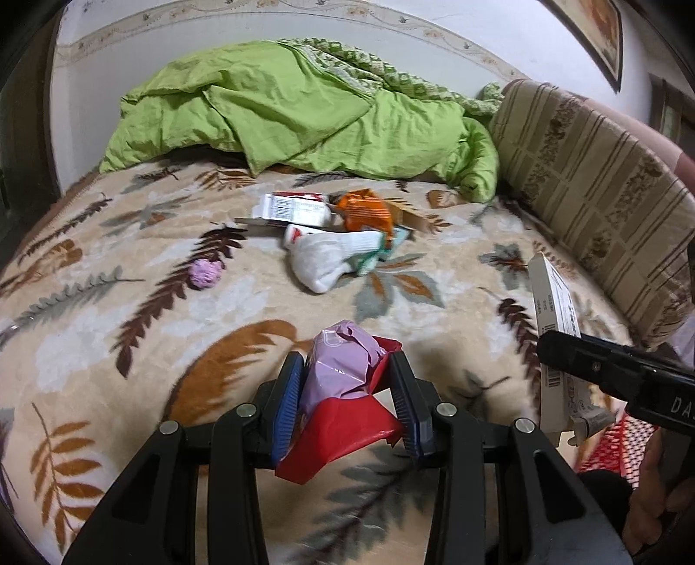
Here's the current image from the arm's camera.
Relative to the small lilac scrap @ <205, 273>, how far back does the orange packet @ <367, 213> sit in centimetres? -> Around 6.3 centimetres deeper.
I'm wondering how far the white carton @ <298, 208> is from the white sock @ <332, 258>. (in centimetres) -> Roughly 9.4 centimetres in a straight line.
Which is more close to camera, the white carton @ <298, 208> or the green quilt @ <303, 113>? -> The white carton is closer.
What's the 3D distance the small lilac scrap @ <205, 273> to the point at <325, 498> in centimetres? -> Roughly 21.3 centimetres.
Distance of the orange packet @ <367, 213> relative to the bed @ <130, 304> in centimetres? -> It comes to 27.1 centimetres.
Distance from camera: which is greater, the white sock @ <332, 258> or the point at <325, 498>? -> The white sock @ <332, 258>.
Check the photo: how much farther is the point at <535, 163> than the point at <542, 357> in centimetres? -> 41.0 centimetres farther.
